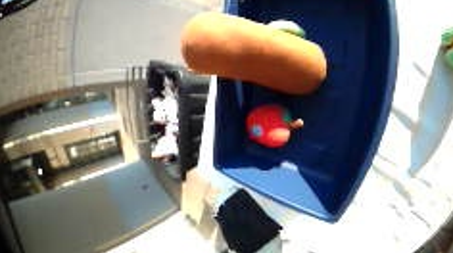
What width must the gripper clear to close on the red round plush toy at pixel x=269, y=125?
about 7.9 cm
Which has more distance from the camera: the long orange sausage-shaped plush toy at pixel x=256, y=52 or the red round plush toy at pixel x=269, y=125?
the red round plush toy
